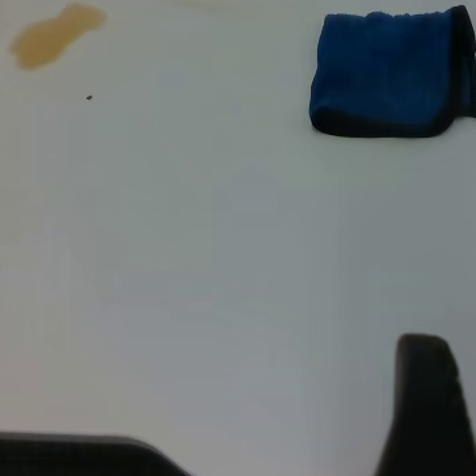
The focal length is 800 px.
1. With the photo rotated by two full turns, is the tea stain to the left or right of the blue rag?
A) right B) left
B) left
2. To shrink the gap between the tea stain and the blue rag, which way in the picture should the tea stain be slid, right or left?
A) left B) right
B) right
